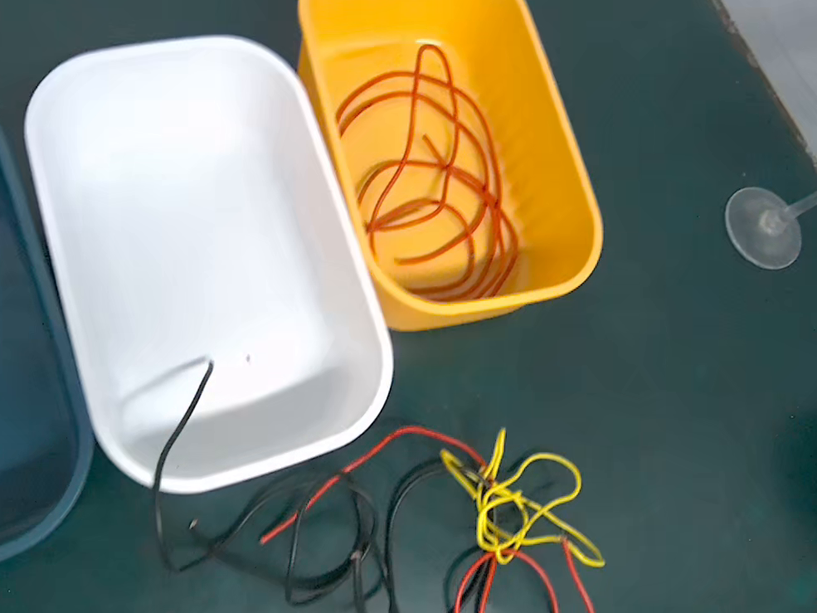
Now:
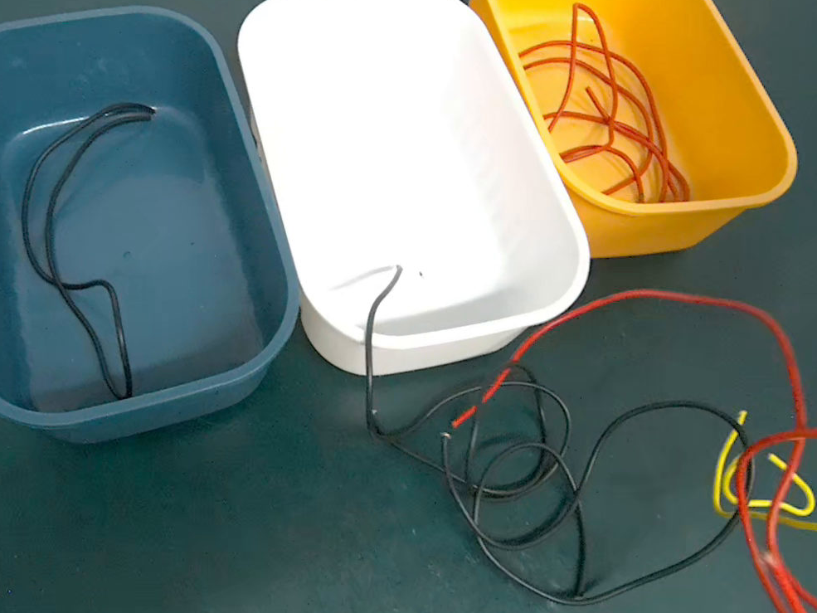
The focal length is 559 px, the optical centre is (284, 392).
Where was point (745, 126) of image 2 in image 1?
[563, 192]
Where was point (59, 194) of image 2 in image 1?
out of view
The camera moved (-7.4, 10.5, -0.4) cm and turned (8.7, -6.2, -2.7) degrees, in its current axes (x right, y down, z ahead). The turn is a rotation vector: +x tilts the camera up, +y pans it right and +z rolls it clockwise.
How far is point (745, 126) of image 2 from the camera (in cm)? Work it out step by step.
Match in image 1: (563, 192)
Lens distortion: small, but non-square pixels can throw off triangulation
Depth by eye: about 36.7 cm
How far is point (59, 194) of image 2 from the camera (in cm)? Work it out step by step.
Match in image 1: out of view, so can't triangulate
Depth by eye: about 36.4 cm
